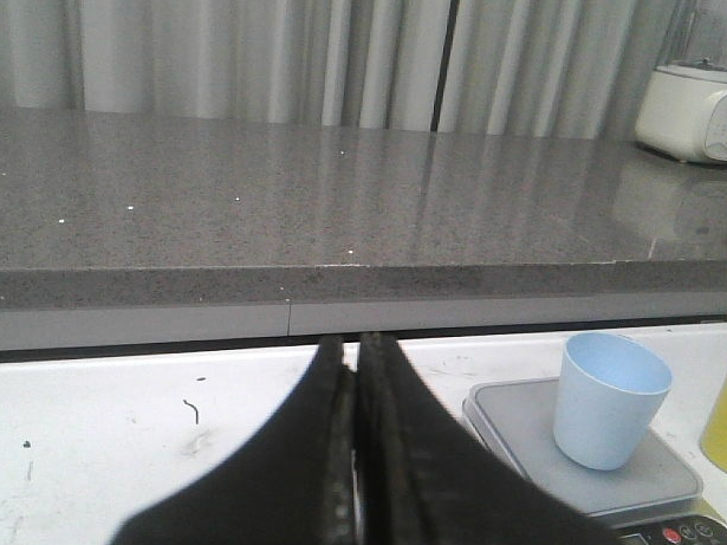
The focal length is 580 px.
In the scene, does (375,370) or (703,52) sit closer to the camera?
(375,370)

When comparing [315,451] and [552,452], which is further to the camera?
[552,452]

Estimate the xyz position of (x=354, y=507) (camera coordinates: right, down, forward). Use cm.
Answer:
(-0.1, 3.0, 7.6)

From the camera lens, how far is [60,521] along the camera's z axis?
0.402 m

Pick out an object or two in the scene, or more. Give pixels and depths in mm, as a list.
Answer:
- grey counter [277, 189]: 785 mm

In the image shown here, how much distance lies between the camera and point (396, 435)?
8.2 centimetres

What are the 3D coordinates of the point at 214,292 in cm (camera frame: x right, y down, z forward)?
(-14.6, 1.9, 56.9)

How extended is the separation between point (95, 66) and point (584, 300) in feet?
2.988

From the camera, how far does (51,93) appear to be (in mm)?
1053

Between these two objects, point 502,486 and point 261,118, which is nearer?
point 502,486

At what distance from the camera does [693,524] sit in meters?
0.432

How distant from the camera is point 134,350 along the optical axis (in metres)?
0.583

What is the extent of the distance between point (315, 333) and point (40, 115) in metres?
0.722

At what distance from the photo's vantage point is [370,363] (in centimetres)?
11.1

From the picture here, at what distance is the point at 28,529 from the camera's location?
0.394 metres

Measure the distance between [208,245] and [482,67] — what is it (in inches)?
33.61

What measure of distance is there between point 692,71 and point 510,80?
34.8 cm

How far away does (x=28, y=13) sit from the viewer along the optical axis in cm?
97.2
